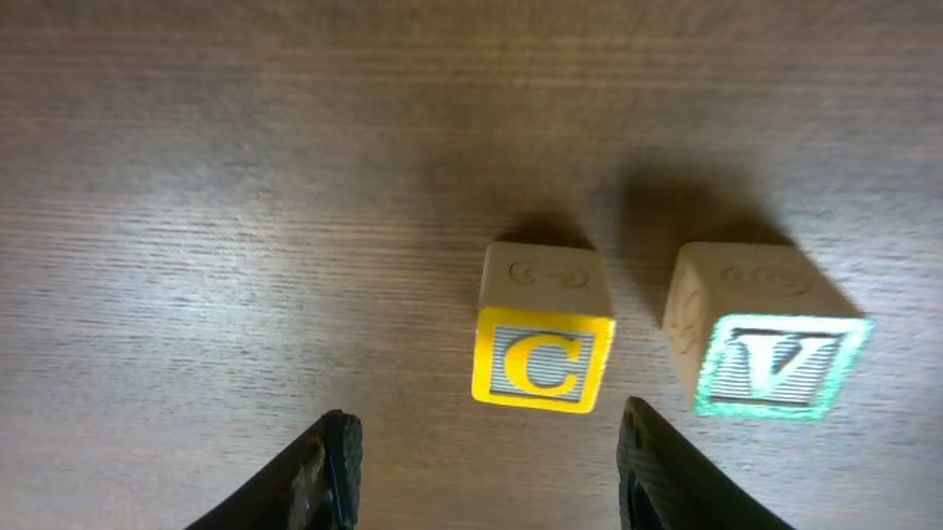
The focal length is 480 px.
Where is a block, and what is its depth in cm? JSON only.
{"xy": [545, 306], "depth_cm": 10.5}
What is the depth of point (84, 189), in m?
0.13
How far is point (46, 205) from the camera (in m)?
0.14
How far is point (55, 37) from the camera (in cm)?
11.3
